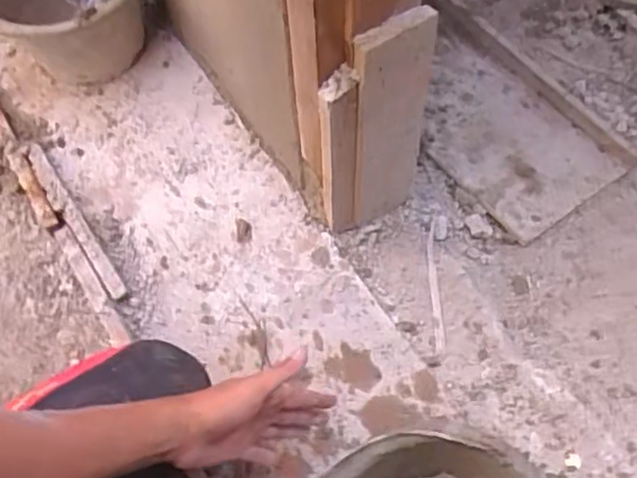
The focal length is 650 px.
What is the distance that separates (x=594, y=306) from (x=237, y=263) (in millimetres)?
503

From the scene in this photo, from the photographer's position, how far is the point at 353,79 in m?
0.669

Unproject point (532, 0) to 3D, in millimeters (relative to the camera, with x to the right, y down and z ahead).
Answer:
(440, -490, 1300)

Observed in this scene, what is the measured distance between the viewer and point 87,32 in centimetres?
88.5

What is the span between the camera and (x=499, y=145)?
1.040 m

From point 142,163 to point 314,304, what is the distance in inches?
12.94

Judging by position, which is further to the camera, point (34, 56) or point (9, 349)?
point (34, 56)

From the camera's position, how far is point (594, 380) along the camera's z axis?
833 mm

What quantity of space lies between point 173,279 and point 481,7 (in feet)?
2.839

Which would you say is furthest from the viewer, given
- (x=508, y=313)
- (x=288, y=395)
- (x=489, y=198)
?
(x=489, y=198)

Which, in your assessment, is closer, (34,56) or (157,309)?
(157,309)

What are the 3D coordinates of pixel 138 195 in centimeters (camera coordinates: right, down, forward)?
(-25.0, -6.1, 91.9)

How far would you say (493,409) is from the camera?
0.789 meters

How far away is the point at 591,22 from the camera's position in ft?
4.069

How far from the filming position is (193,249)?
0.884 meters

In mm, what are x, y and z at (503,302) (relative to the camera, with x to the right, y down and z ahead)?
(255, 87, 886)

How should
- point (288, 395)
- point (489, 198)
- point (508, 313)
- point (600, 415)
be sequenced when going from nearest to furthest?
point (288, 395), point (600, 415), point (508, 313), point (489, 198)

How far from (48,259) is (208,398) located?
430mm

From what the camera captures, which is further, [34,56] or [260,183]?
[34,56]

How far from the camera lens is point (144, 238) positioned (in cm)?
89.4

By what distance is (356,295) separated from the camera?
0.858 m

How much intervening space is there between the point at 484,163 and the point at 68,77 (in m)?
0.652

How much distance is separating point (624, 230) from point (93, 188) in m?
0.793
